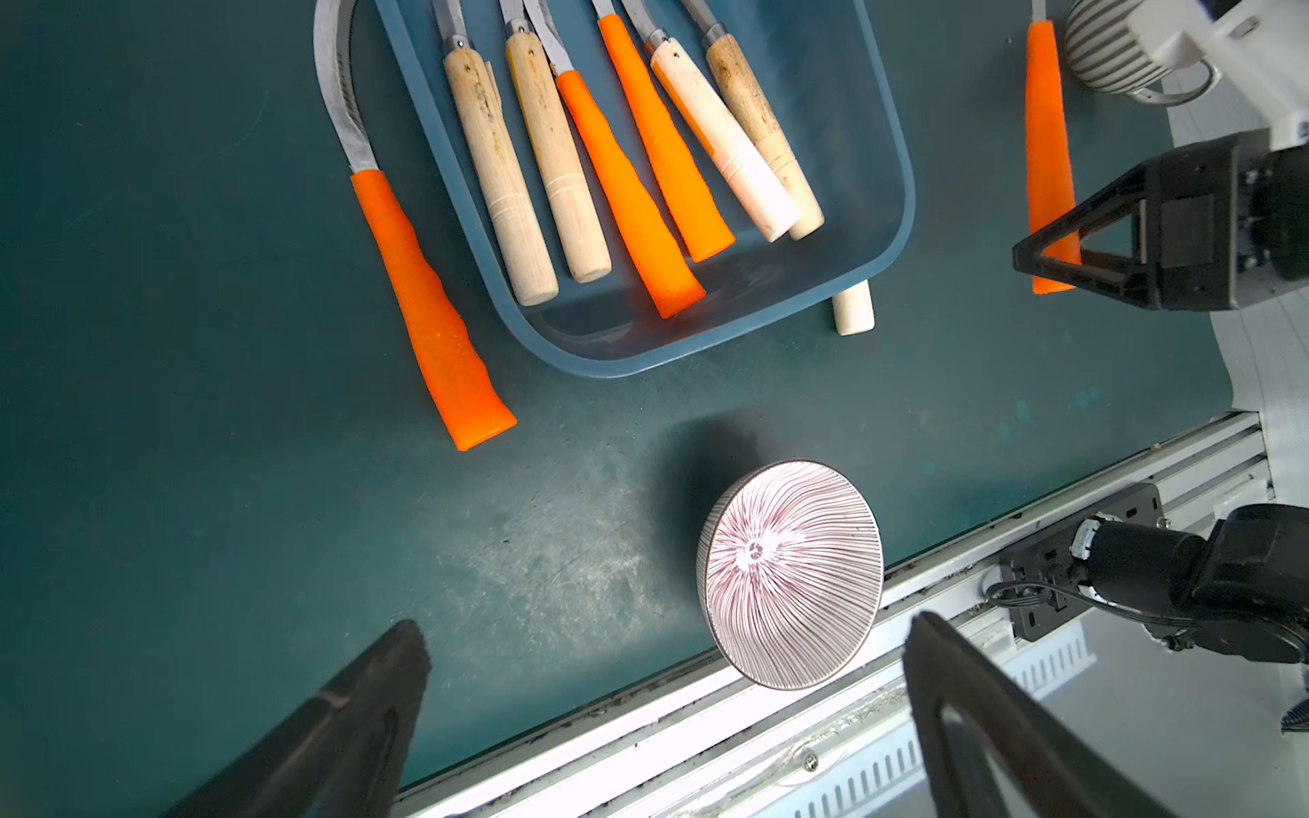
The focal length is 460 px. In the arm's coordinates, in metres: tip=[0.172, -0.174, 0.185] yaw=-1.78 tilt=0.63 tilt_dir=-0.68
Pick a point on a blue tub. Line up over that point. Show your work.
Blue tub: pixel (602, 333)
Where the gripper would land: (553, 519)
Gap right in the image: about 0.027 m
Gap up in the image: about 0.101 m
Image right, in the arm's axes = (cos(yaw), sin(yaw)) = (cos(-1.78), sin(-1.78)) = (-0.208, -0.978)
Image up, in the arm's axes = (-sin(yaw), cos(yaw)) = (0.978, -0.208)
Move = gap right * image right + gap up * image up = 0.027 * (-0.208, -0.978) + 0.101 * (0.978, -0.208) = (0.093, -0.047) m
New position = tip + move = (0.172, -0.174) + (0.093, -0.047) = (0.265, -0.221) m
Length of the move = sqrt(0.093^2 + (-0.047)^2) = 0.104 m
Lined up before the move (within 0.02 m)? 0.104 >= 0.02, so no
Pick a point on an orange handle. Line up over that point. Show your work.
Orange handle: pixel (470, 407)
Where the gripper would land: (553, 519)
Gap right in the image: about -0.044 m
Gap up in the image: about 0.058 m
Image right, in the arm's axes = (cos(yaw), sin(yaw)) = (cos(-1.78), sin(-1.78)) = (-0.208, -0.978)
Image up, in the arm's axes = (-sin(yaw), cos(yaw)) = (0.978, -0.208)
Move = gap right * image right + gap up * image up = -0.044 * (-0.208, -0.978) + 0.058 * (0.978, -0.208) = (0.066, 0.031) m
New position = tip + move = (0.172, -0.174) + (0.066, 0.031) = (0.238, -0.143) m
Length of the move = sqrt(0.066^2 + 0.031^2) = 0.073 m
Lined up before the move (within 0.02 m)? 0.073 >= 0.02, so no
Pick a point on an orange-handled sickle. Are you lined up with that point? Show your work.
Orange-handled sickle: pixel (706, 234)
Where the gripper would land: (553, 519)
Gap right in the image: about 0.086 m
Gap up in the image: about 0.157 m
Image right, in the arm's axes = (cos(yaw), sin(yaw)) = (cos(-1.78), sin(-1.78)) = (-0.208, -0.978)
Image up, in the arm's axes = (-sin(yaw), cos(yaw)) = (0.978, -0.208)
Move = gap right * image right + gap up * image up = 0.086 * (-0.208, -0.978) + 0.157 * (0.978, -0.208) = (0.136, -0.117) m
New position = tip + move = (0.172, -0.174) + (0.136, -0.117) = (0.308, -0.291) m
Length of the move = sqrt(0.136^2 + (-0.117)^2) = 0.179 m
Lined up (within 0.02 m)? 0.179 >= 0.02, so no
